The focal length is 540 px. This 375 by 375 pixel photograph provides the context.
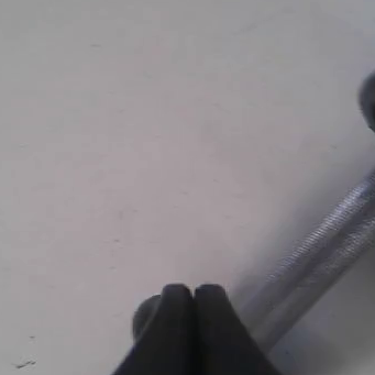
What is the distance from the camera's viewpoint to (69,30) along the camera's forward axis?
1.506 ft

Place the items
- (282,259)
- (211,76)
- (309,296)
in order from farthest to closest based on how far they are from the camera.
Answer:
(211,76) > (282,259) > (309,296)

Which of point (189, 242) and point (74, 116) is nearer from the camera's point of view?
point (189, 242)

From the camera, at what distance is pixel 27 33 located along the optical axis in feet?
1.571

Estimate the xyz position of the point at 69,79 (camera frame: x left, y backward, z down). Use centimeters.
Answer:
(9.5, -43.4, -8.7)

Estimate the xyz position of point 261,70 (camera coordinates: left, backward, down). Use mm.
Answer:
(-50, -363, -78)

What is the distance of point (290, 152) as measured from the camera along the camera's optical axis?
0.329 m

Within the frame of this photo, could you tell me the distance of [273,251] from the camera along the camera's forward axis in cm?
30.8

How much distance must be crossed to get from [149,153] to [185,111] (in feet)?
0.126

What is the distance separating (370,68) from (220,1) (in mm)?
132

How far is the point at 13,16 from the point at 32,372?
321 mm

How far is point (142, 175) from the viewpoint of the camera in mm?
366

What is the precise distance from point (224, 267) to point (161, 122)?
4.68 inches

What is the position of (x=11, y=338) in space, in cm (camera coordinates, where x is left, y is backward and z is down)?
(11.4, -35.3, 9.7)

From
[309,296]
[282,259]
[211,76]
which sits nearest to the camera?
[309,296]

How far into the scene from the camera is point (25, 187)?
403 millimetres

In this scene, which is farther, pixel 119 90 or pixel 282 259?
pixel 119 90

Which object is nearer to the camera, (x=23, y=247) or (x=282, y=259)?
(x=282, y=259)

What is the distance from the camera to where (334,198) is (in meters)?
0.306

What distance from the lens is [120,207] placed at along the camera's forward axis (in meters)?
0.362

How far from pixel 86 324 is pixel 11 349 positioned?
5.5 centimetres

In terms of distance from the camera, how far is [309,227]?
305 millimetres

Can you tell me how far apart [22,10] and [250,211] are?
31.2 cm
